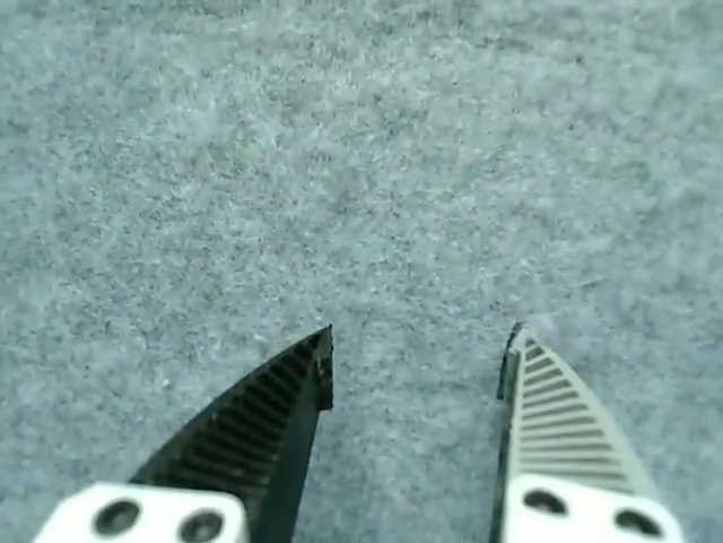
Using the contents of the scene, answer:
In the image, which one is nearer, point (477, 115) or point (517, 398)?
point (517, 398)

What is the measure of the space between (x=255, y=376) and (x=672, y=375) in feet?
0.326

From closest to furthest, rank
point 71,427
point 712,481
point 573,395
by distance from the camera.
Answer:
point 573,395 < point 712,481 < point 71,427

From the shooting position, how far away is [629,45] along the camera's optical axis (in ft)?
0.422

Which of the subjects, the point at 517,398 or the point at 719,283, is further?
the point at 719,283

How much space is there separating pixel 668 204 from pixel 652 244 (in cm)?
1.1

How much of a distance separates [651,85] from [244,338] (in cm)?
12.3

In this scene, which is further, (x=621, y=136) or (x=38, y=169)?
(x=38, y=169)

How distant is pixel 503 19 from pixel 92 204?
124 mm

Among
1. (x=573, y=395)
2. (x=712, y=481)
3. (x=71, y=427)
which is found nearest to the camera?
(x=573, y=395)

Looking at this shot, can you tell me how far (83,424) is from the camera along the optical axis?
14.5cm

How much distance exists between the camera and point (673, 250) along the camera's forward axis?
125 millimetres

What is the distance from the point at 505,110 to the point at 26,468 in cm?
16.7

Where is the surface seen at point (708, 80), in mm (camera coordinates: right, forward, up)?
(86, 126, 47)

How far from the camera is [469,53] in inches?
5.27

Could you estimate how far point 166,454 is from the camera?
8.6cm

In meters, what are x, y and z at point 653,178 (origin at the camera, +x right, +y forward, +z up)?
(0.072, 0.127, 0.023)

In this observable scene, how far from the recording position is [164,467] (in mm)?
83

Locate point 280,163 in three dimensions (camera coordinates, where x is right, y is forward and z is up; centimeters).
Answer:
(-2.2, 14.0, 3.0)

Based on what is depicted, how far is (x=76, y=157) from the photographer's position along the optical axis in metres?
0.148

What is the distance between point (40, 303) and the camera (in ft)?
0.486

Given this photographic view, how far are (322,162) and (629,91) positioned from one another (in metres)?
0.080

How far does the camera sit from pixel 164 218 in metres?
0.144
